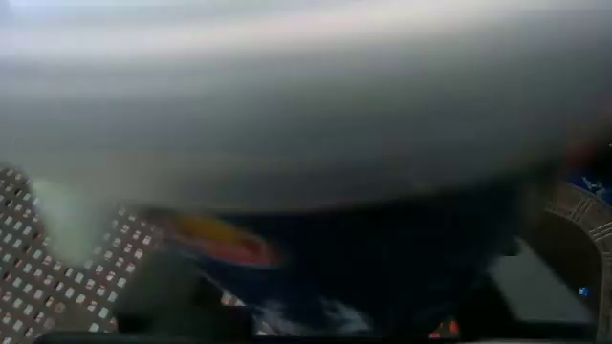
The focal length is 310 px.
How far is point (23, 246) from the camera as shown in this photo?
0.807ft

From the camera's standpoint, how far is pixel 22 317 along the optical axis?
223 millimetres
